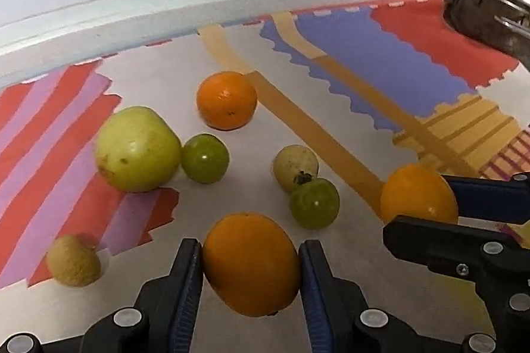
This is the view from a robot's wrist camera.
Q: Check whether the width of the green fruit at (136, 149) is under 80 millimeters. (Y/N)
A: Y
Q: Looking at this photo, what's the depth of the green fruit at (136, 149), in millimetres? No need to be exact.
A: 189 millimeters
